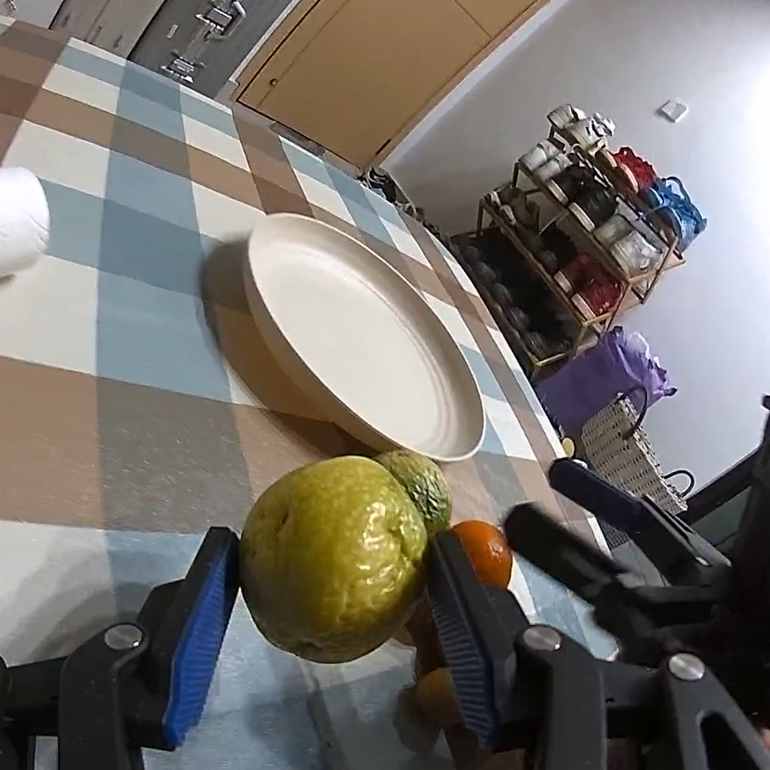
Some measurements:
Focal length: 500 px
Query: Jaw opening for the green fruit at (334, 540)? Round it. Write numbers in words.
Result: Four centimetres.
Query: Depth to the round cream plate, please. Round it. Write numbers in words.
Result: Thirty-two centimetres.
